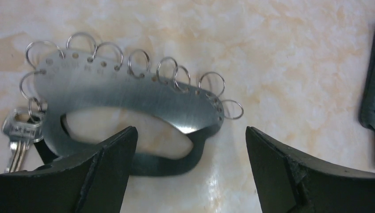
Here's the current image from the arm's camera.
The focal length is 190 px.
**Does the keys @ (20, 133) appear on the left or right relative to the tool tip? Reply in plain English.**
It's left for the keys @ (20, 133).

